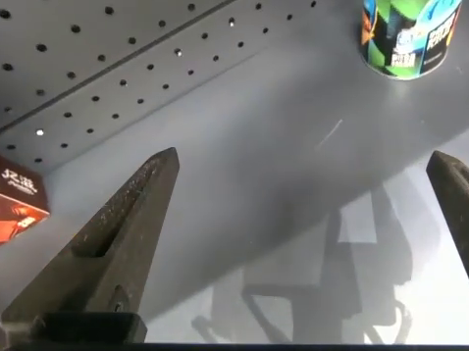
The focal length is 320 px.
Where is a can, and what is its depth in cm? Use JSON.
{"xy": [409, 24], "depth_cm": 20.4}
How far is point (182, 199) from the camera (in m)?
0.22
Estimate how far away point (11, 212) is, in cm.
20.9
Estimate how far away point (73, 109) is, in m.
0.22
